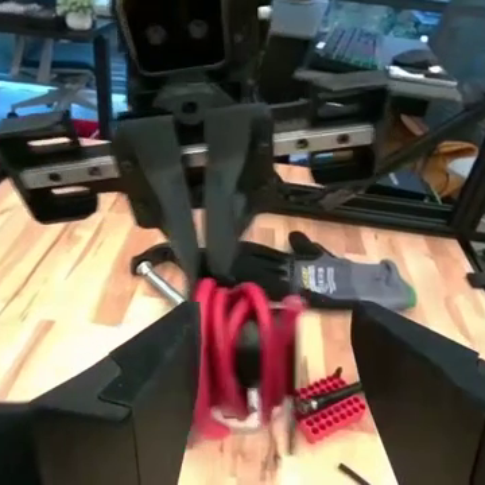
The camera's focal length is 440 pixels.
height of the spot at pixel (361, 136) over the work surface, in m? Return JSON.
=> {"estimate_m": 0.279}
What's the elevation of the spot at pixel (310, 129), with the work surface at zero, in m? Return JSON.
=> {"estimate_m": 0.280}
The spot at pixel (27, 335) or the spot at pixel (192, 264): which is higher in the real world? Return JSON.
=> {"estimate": "spot at pixel (192, 264)"}
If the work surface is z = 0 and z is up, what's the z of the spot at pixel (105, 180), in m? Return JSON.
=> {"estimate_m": 0.247}
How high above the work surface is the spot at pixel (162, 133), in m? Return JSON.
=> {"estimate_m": 0.282}
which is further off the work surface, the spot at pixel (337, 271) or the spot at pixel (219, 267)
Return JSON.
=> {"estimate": "spot at pixel (219, 267)"}
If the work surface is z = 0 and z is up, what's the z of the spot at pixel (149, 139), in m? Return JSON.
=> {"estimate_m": 0.279}
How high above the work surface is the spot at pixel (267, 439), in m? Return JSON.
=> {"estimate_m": 0.000}
